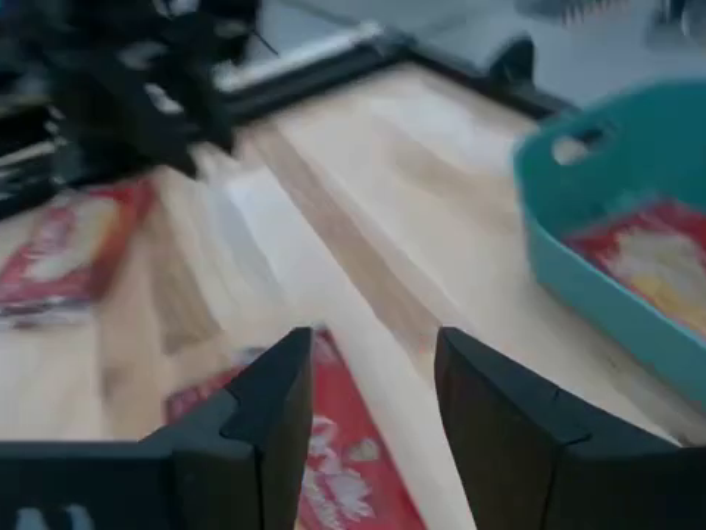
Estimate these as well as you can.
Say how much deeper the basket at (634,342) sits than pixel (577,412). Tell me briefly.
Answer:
17 cm behind.
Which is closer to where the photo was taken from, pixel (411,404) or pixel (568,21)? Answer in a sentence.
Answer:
That's pixel (411,404).
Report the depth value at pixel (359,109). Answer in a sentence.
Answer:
The camera is 51 cm from pixel (359,109).
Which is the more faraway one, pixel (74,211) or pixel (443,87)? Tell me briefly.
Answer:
Pixel (443,87), by depth.
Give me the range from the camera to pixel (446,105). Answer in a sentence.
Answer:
That's 48 cm.
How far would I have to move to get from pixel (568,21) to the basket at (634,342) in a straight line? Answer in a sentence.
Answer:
They're about 321 cm apart.
